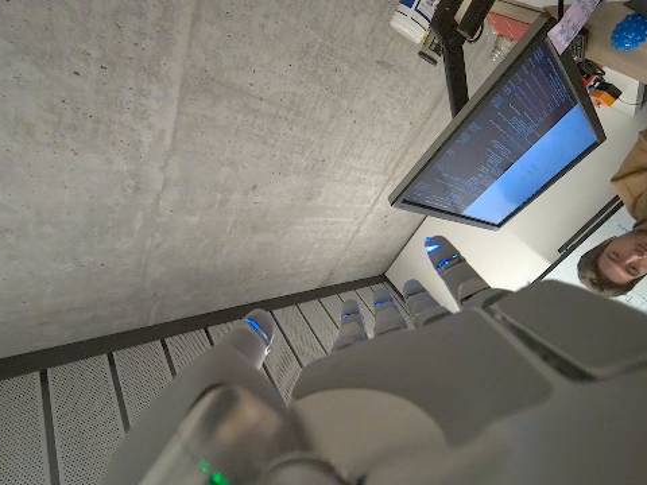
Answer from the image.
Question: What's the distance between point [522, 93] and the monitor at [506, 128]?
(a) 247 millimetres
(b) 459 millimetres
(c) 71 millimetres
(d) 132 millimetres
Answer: (c)

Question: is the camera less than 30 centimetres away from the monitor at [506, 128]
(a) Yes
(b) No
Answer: (b)

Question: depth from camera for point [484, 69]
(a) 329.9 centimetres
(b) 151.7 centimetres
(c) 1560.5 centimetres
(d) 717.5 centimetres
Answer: (b)

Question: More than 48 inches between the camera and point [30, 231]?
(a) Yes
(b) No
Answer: (b)

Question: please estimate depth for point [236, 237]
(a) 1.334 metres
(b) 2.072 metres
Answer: (a)

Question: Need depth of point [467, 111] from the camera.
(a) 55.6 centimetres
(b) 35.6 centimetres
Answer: (a)

